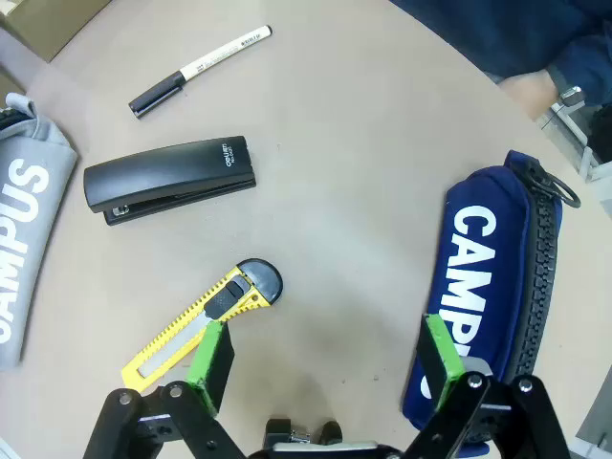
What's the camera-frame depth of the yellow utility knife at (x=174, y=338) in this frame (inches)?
9.1 in.

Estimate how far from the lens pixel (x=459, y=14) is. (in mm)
304 mm.

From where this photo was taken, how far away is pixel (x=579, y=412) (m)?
0.271 m.

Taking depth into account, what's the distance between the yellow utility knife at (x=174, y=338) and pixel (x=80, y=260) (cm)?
9.8 cm.

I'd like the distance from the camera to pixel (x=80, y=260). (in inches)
9.0 in.

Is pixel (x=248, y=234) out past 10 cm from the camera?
Yes.

